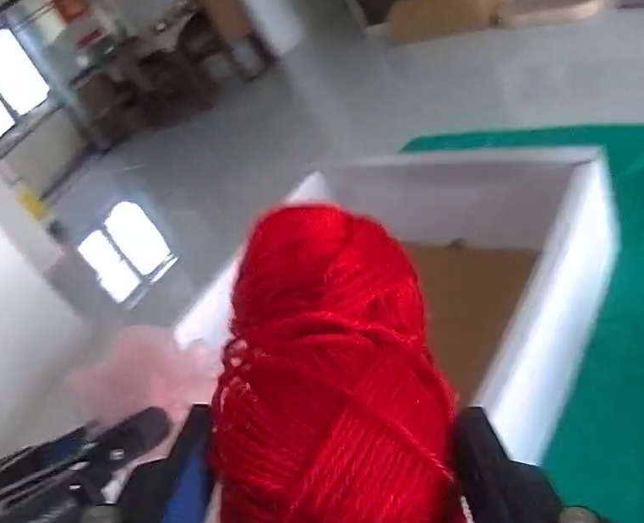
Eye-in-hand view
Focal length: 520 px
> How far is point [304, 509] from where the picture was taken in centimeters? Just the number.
10
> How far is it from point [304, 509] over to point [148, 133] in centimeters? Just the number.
468
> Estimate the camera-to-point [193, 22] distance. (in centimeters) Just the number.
366
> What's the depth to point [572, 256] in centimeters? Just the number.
30
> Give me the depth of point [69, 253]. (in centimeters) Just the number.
305
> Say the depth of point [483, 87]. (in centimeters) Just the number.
205
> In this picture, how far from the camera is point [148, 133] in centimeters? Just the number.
435
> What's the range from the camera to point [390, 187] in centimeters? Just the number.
51
